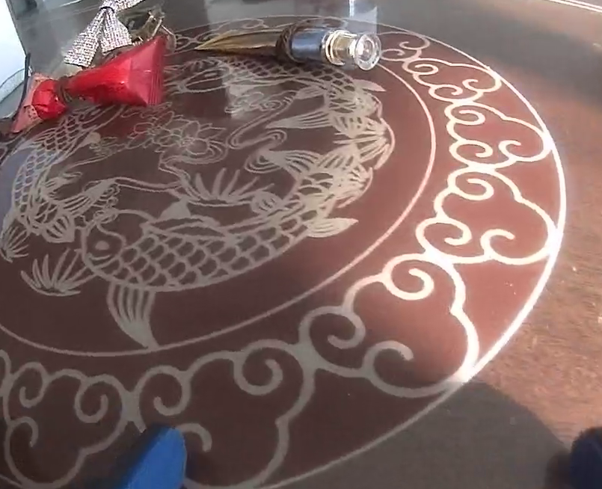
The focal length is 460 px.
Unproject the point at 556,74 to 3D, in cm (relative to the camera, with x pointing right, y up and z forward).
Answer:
(14.6, 10.6, 23.0)

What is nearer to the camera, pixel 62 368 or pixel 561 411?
pixel 561 411

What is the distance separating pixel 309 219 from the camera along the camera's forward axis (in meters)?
0.17

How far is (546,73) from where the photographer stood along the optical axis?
230 mm

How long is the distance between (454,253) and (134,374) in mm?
113

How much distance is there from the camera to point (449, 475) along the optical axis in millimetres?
101

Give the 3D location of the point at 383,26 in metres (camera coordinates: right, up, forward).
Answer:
(0.051, 0.152, 0.290)

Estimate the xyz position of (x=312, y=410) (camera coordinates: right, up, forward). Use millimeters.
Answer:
(3, -45, 120)

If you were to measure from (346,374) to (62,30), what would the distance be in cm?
54.0

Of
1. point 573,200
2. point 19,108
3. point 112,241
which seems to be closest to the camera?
point 573,200

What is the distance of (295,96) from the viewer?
0.763 ft

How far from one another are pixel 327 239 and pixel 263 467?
0.08 m

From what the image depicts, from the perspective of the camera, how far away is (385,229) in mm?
160

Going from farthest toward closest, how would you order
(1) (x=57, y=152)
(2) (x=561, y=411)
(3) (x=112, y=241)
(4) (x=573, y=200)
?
(1) (x=57, y=152), (3) (x=112, y=241), (4) (x=573, y=200), (2) (x=561, y=411)

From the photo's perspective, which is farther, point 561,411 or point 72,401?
point 72,401

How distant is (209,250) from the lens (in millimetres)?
167

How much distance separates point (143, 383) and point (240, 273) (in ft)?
0.16

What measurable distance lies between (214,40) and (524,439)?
0.30m

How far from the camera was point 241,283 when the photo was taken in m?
0.15

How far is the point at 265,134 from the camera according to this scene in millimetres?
212

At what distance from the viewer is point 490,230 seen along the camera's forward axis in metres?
0.15

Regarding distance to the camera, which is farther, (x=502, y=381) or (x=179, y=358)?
(x=179, y=358)

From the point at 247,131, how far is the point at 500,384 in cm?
16.0
